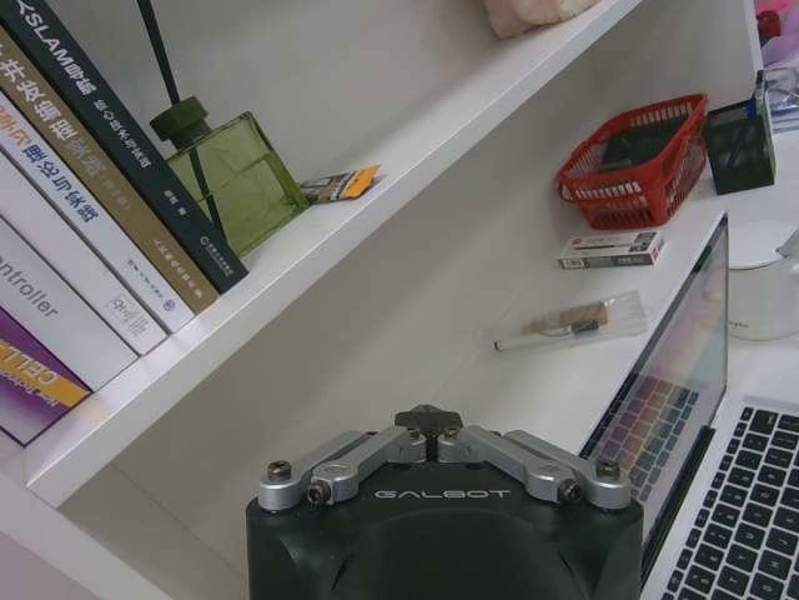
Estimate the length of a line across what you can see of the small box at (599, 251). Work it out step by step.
Actual size ≈ 15.1 cm
Edge pixels: (559, 255), (662, 246)
Size in pixels = sqrt((662 - 559)^2 + (255 - 246)^2) = 103 px
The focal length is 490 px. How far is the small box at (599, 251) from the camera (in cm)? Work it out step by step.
Depth = focal length * actual size / size in pixels = 490 * 15.1 / 103 = 71.8 cm
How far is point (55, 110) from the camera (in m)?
0.266
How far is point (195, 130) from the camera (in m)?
0.373
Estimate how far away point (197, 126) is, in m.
0.374
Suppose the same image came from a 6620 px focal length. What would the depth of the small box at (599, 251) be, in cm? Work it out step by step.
Depth = focal length * actual size / size in pixels = 6620 * 15.1 / 103 = 970.5 cm
